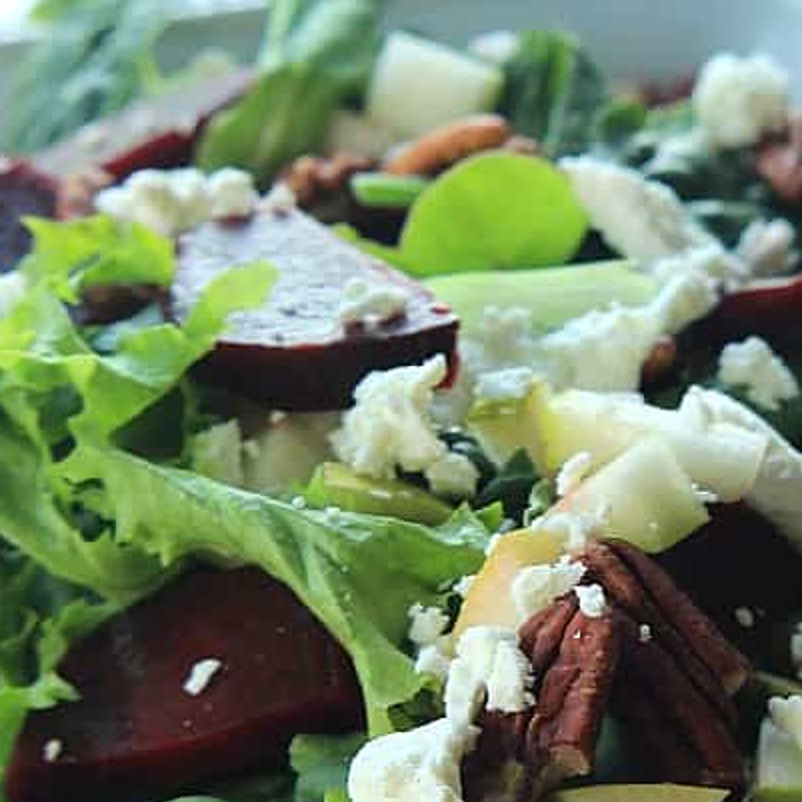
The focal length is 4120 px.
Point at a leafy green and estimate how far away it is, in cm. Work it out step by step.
Pixel: (293, 549)
Edges: (65, 467), (427, 597)
Apparent span = sqrt((427 - 65)^2 + (597 - 467)^2) = 385 px
Real span: about 4.9 cm
Distance = focal length * real span / apparent span = 4120 * 4.9 / 385 = 52.4 cm
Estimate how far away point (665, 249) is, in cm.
59.7
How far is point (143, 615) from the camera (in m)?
0.547
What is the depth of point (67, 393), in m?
0.558
